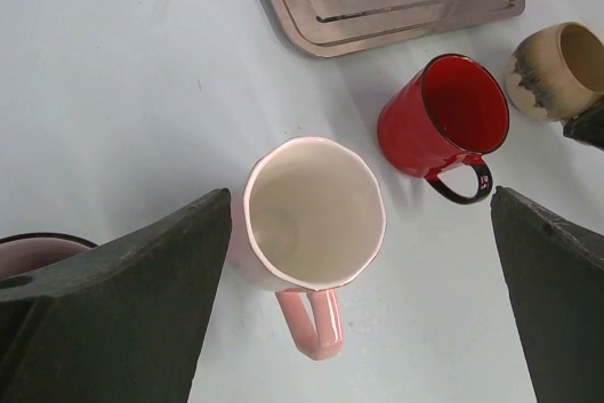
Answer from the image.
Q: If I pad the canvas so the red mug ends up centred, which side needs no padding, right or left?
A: left
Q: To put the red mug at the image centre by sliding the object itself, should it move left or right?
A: left
